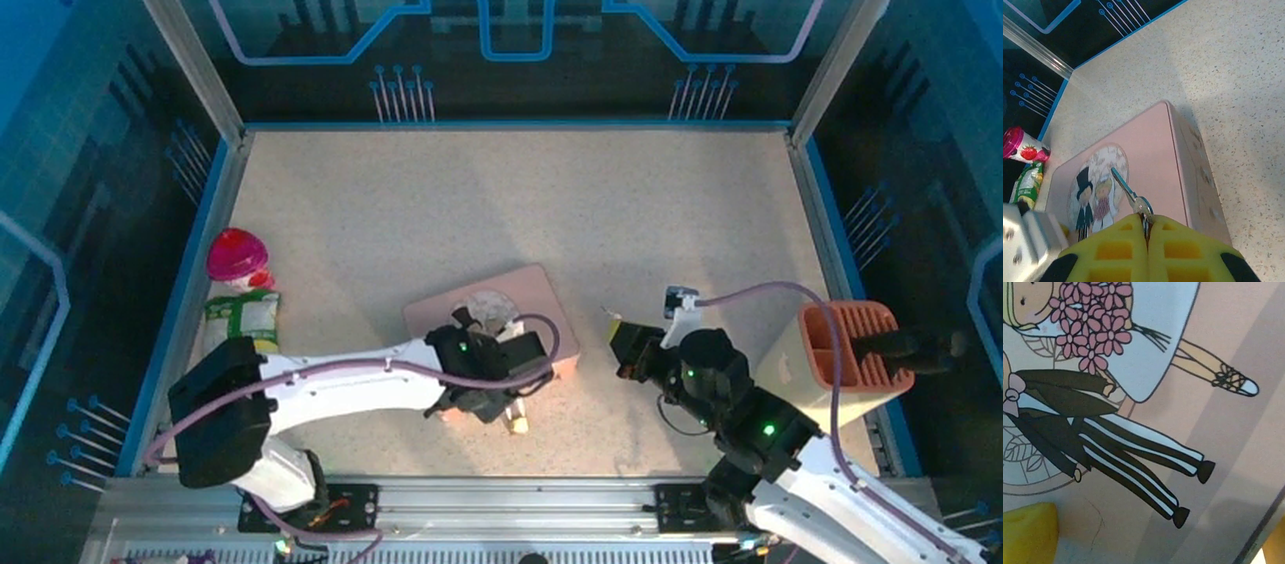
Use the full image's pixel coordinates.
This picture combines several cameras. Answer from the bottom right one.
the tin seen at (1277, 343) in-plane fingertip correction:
2.7 centimetres to the right and 5.6 centimetres up.
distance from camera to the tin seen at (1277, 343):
6.7 centimetres.
